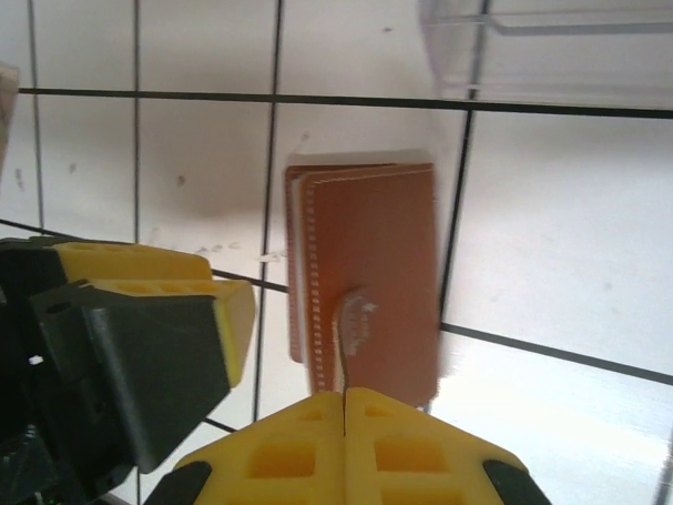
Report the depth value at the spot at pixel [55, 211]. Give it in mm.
~316mm.

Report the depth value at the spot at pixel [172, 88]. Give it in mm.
~254mm.

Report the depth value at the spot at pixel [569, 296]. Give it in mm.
~182mm.

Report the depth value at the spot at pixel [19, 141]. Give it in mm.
~321mm.

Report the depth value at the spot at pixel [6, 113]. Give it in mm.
~104mm.

